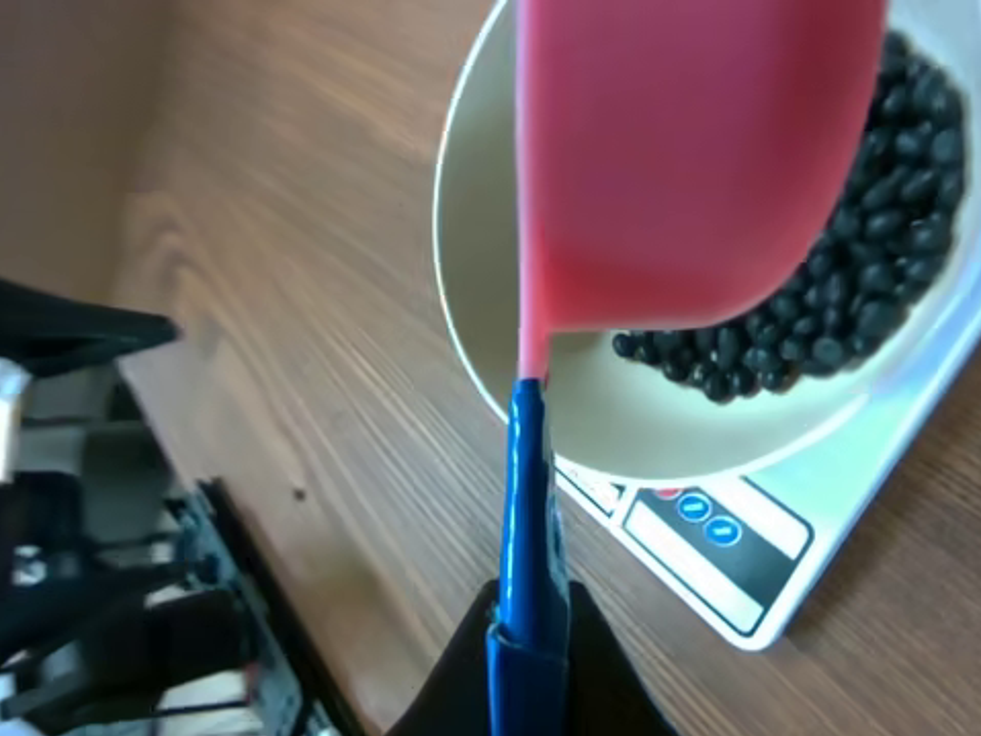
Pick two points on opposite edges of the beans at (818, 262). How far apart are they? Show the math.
True size: about 10.8 cm
Edges: (701, 393), (963, 102)
Size in pixels = sqrt((963 - 701)^2 + (393 - 102)^2) = 392 px
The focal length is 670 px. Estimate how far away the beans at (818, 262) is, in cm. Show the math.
Distance from the camera = focal length * true size / size in pixels = 670 * 10.8 / 392 = 18.5 cm
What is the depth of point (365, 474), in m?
0.446
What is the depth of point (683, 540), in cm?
26.4
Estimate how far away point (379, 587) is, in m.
0.435
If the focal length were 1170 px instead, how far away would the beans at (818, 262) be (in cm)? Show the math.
Distance from the camera = focal length * true size / size in pixels = 1170 * 10.8 / 392 = 32.2 cm
